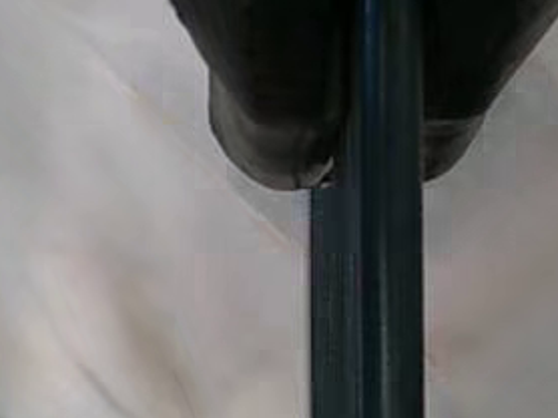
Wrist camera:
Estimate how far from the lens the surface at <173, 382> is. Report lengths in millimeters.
674 mm
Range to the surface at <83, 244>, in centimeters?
66.2 cm
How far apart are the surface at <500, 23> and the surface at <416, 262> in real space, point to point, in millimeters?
22 mm
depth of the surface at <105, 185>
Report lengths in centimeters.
65.4 cm
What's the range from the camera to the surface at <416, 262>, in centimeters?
6.6 cm
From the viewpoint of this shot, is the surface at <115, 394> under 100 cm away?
yes
